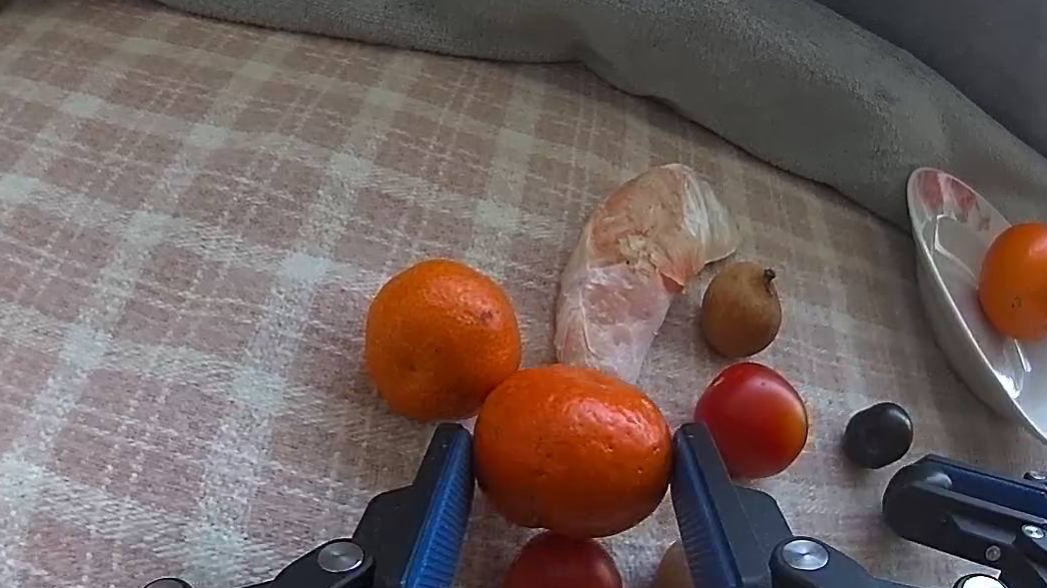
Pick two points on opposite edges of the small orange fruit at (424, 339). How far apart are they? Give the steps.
True size: about 3.4 cm
Edges: (364, 339), (520, 339)
Size in the image = 520 - 364 = 156 px
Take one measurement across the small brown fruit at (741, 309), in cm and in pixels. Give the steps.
True size: about 2.5 cm
Edges: (700, 309), (780, 309)
Size in the image = 780 - 700 = 80 px
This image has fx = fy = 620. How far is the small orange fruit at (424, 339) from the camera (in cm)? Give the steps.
Distance from the camera = focal length * true size / size in the image = 620 * 3.4 / 156 = 13.5 cm
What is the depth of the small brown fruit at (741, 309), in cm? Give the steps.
Distance from the camera = focal length * true size / size in the image = 620 * 2.5 / 80 = 19.4 cm
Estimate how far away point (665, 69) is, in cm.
24.2
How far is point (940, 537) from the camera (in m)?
0.149
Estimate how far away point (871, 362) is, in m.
0.230
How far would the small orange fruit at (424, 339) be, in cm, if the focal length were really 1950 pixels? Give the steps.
Distance from the camera = focal length * true size / size in the image = 1950 * 3.4 / 156 = 42.5 cm
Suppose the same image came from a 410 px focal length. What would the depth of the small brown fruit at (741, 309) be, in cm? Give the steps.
Distance from the camera = focal length * true size / size in the image = 410 * 2.5 / 80 = 12.8 cm
